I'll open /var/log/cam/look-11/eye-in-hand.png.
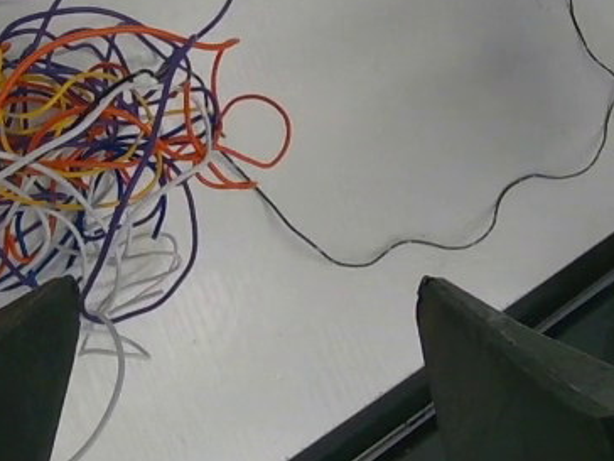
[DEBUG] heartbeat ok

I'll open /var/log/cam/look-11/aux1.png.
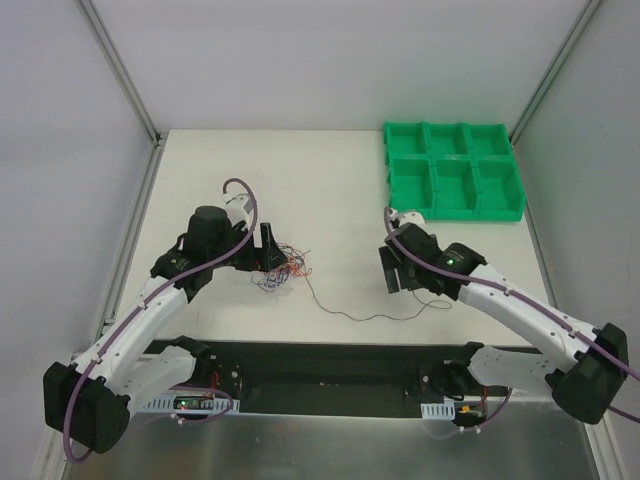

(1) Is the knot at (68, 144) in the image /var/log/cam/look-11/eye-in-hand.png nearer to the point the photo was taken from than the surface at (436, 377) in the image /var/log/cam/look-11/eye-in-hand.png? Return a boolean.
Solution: false
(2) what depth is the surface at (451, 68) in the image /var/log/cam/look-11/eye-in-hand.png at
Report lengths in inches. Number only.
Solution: 14.9
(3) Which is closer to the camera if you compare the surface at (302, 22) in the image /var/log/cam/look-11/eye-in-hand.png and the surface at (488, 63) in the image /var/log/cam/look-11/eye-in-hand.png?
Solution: surface at (302, 22) in the image /var/log/cam/look-11/eye-in-hand.png
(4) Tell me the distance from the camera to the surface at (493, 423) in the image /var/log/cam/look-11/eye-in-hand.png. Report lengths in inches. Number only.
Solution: 4.2
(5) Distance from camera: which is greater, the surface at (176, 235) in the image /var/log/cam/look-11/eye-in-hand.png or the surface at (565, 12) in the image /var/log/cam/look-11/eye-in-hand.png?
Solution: surface at (565, 12) in the image /var/log/cam/look-11/eye-in-hand.png
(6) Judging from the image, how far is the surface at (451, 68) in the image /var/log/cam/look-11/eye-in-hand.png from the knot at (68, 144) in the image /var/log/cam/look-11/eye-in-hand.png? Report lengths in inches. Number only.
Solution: 8.9
